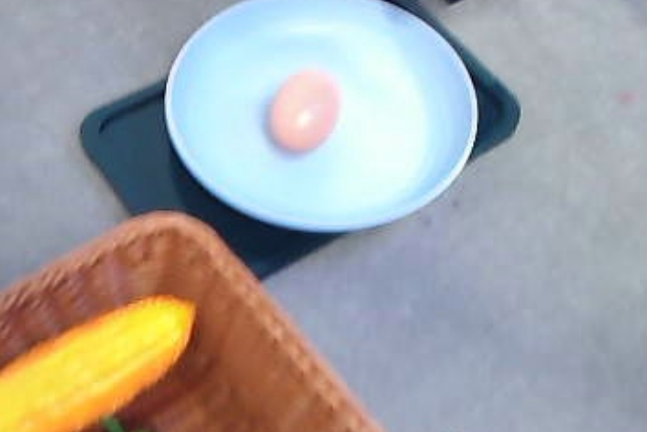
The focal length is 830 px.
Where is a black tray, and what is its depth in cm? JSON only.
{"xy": [123, 132], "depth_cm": 56.4}
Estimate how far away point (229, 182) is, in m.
0.541
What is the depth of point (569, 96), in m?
0.607
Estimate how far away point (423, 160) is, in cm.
56.0
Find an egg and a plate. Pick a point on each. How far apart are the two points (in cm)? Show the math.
Egg: pixel (306, 105), depth ≈ 55.0 cm
Plate: pixel (399, 145), depth ≈ 56.9 cm
Gap in the image plane ≈ 6.9 cm
Depth gap = 56.9 − 55.0 = 1.9 cm
Distance = √(gap in the image plane² + depth gap²) = √(6.9² + 1.9²) = 7.2 cm
